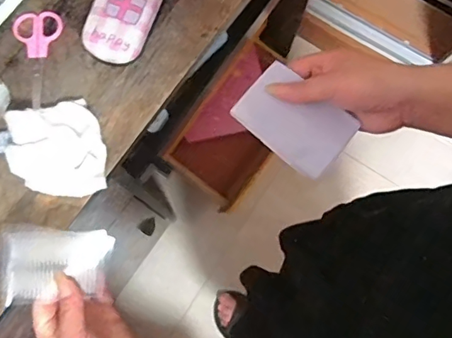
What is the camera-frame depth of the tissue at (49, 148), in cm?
47.6
